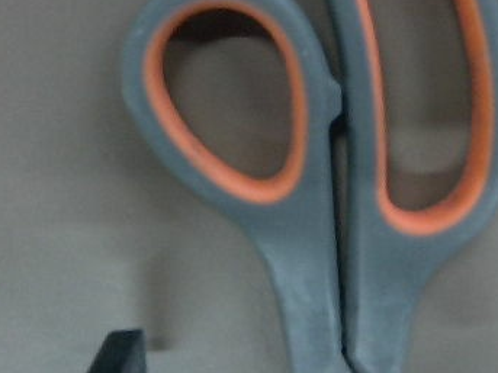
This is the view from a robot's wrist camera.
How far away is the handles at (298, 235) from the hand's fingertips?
About 1.4 inches.

